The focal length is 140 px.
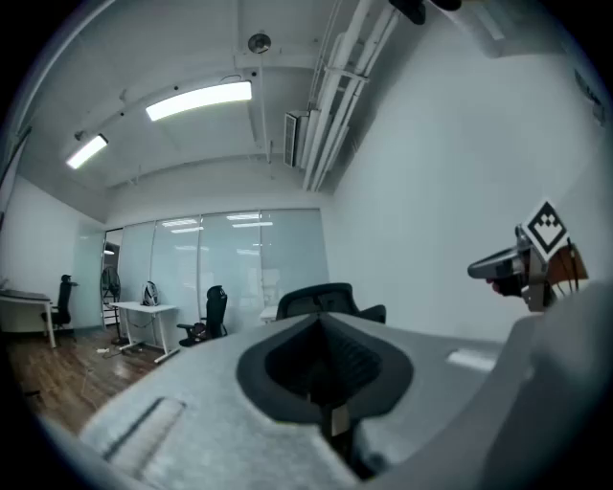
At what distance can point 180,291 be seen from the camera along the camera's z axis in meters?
2.105

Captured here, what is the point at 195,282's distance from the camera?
7.302ft

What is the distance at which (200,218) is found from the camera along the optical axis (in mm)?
2482

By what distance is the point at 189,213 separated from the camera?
8.004 ft

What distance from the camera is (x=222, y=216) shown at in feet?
8.586

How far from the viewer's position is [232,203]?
2.696 meters

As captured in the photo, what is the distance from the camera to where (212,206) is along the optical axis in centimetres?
258.7
